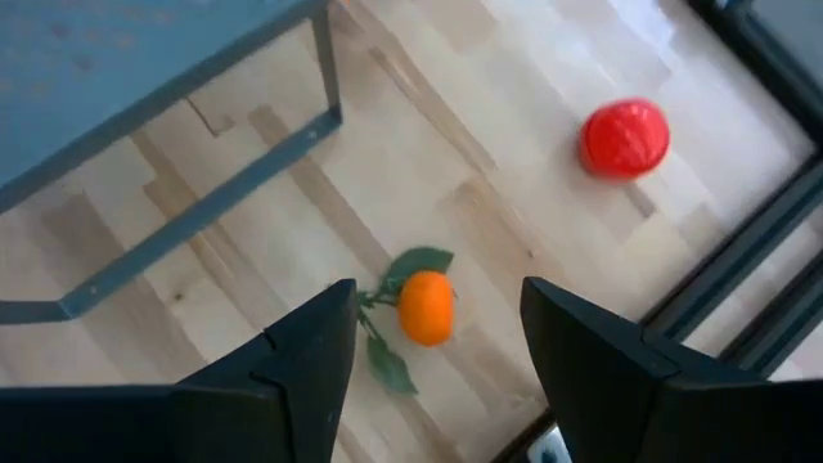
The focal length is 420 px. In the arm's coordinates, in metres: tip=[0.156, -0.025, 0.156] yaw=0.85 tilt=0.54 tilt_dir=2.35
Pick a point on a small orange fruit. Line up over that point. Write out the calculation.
Small orange fruit: at (427, 302)
Going straight down, the gripper lands at: (417, 302)
Gap right in the picture ≈ 0.006 m
Gap up in the picture ≈ 0.000 m
Picture right, in the arm's axes = (cos(yaw), sin(yaw)) = (cos(0.85), sin(0.85)) = (0.660, 0.751)
Picture up, in the arm's axes = (-sin(yaw), cos(yaw)) = (-0.751, 0.660)
Move = gap right × picture right + gap up × picture up = 0.006 × (0.660, 0.751) + 0.000 × (-0.751, 0.660) = (0.004, 0.005) m
Goal = tip + move = (0.156, -0.025) + (0.004, 0.005) = (0.160, -0.020) m
Distance to move = √(0.004² + 0.005²) = 0.006 m
Lined up to begin with (within 0.02 m)? 0.006 < 0.02, so yes
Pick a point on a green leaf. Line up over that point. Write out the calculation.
Green leaf: at (390, 371)
Going straight down, the gripper lands at: (417, 302)
Gap right in the picture ≈ -0.016 m
Gap up in the picture ≈ -0.043 m
Picture right, in the arm's axes = (cos(yaw), sin(yaw)) = (cos(0.85), sin(0.85)) = (0.660, 0.751)
Picture up, in the arm's axes = (-sin(yaw), cos(yaw)) = (-0.751, 0.660)
Move = gap right × picture right + gap up × picture up = -0.016 × (0.660, 0.751) + (-0.043) × (-0.751, 0.660) = (0.022, -0.040) m
Goal = tip + move = (0.156, -0.025) + (0.022, -0.040) = (0.178, -0.065) m
Distance to move = √(0.022² + (-0.040)²) = 0.046 m
Lined up to begin with (within 0.02 m)? 0.046 ≥ 0.02, so no
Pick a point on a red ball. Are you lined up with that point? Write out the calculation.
Red ball: at (624, 135)
Going straight down, the gripper lands at: (417, 302)
Gap right in the picture ≈ 0.135 m
Gap up in the picture ≈ 0.107 m
Picture right, in the arm's axes = (cos(yaw), sin(yaw)) = (cos(0.85), sin(0.85)) = (0.660, 0.751)
Picture up, in the arm's axes = (-sin(yaw), cos(yaw)) = (-0.751, 0.660)
Move = gap right × picture right + gap up × picture up = 0.135 × (0.660, 0.751) + 0.107 × (-0.751, 0.660) = (0.009, 0.172) m
Goal = tip + move = (0.156, -0.025) + (0.009, 0.172) = (0.165, 0.147) m
Distance to move = √(0.009² + 0.172²) = 0.172 m
Lined up (within 0.02 m)? 0.172 ≥ 0.02, so no
